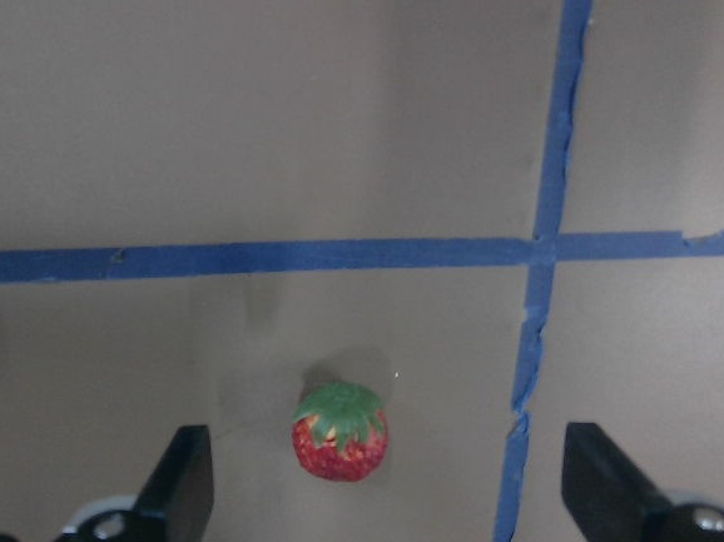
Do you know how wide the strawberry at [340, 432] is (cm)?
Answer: I'd estimate 3.0 cm.
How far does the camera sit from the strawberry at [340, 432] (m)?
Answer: 0.182 m.
